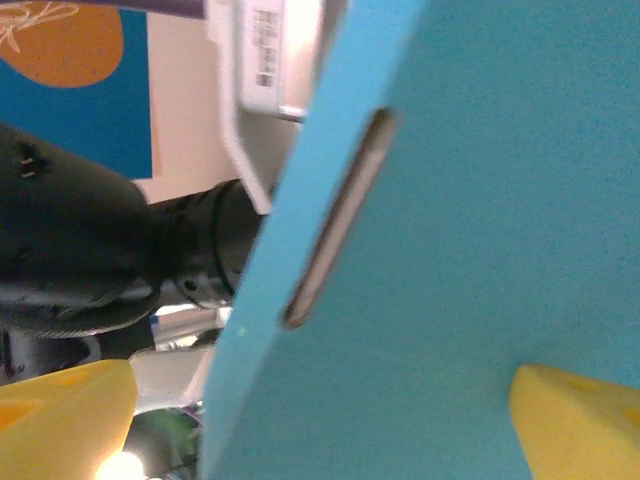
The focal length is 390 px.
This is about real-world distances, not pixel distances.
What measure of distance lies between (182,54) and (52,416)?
1.978 feet

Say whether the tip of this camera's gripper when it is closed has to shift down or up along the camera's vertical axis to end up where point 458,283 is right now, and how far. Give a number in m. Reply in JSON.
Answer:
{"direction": "up", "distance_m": 0.025}

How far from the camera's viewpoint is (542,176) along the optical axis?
0.07 m

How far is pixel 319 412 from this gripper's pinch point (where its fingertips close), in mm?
9

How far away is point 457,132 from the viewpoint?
2.61 inches

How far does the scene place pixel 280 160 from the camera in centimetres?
14.2

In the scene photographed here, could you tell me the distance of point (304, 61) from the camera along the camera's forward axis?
10.9 cm

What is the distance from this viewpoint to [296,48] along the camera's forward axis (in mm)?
108

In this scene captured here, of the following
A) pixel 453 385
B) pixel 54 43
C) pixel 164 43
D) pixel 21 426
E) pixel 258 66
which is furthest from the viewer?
pixel 164 43

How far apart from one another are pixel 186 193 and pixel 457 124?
689 mm

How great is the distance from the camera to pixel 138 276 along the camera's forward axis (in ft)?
0.52

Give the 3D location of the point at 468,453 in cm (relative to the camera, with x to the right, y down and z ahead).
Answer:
(3.8, 5.5, 10.0)

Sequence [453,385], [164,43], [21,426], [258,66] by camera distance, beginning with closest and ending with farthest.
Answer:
[21,426]
[453,385]
[258,66]
[164,43]

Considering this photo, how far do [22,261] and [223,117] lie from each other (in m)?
0.07

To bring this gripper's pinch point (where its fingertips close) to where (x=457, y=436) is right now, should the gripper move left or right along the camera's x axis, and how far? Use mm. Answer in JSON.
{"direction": "right", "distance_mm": 33}

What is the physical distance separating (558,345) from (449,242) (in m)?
0.04

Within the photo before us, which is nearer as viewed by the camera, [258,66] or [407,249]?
[407,249]

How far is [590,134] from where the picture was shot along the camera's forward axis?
71 mm

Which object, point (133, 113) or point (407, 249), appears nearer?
point (407, 249)

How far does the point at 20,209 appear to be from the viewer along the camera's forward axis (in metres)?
0.11

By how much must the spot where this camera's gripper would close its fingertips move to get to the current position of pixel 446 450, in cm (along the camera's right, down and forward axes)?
(3.1, 1.9, 0.4)

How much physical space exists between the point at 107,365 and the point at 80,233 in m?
0.06

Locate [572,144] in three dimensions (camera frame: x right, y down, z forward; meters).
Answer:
(0.046, -0.017, 0.071)

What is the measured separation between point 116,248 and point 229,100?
0.07 metres

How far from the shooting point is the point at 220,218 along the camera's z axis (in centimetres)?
15.8

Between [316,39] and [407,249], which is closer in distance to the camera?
[407,249]

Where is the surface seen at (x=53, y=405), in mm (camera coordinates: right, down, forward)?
(-46, 29, 68)
